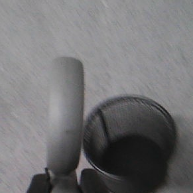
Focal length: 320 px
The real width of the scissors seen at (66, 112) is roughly 1.0 centimetres.
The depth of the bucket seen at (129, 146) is 40.0 centimetres.
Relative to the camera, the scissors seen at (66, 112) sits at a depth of 9.5 centimetres.
